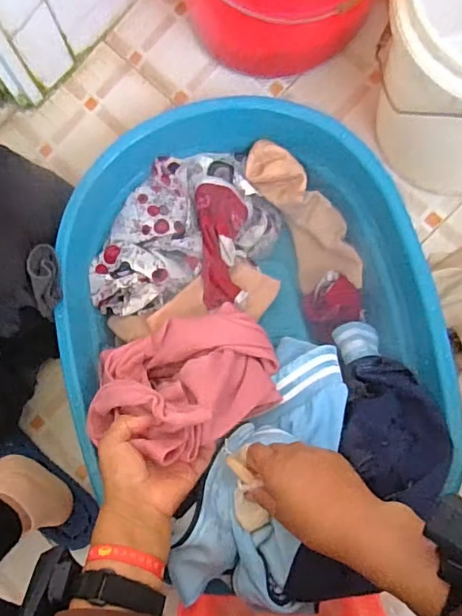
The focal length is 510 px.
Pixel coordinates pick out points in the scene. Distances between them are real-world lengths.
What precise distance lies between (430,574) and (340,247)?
42.8 cm

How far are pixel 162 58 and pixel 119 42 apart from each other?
7.4 cm

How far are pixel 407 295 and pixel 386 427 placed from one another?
15.7 centimetres

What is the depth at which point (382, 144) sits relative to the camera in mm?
781

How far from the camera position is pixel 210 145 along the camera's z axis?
68.9cm

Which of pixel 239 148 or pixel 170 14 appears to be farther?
pixel 170 14

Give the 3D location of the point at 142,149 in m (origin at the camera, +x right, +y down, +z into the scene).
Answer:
(-0.111, -0.189, 0.656)

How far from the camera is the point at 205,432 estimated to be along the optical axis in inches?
18.97

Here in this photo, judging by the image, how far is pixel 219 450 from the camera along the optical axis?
507 mm

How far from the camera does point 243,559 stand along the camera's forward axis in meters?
0.471

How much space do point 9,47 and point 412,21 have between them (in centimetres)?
50.6

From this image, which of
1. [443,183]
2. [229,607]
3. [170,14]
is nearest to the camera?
[229,607]

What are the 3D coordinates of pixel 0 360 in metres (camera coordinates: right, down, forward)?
(-0.296, 0.067, 0.630)

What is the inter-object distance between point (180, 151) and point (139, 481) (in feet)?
1.413

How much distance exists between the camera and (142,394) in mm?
496

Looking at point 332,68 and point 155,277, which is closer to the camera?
point 155,277

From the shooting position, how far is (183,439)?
1.534 ft

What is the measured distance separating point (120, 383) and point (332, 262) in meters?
0.327

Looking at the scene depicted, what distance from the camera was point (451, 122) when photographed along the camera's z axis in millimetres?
726

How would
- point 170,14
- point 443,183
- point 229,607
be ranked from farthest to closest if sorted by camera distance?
point 170,14, point 443,183, point 229,607

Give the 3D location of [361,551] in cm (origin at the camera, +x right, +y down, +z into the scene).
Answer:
(9.8, 18.2, 37.0)

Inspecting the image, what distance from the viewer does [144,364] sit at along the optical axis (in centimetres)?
59.8

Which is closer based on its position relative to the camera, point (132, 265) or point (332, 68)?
point (132, 265)
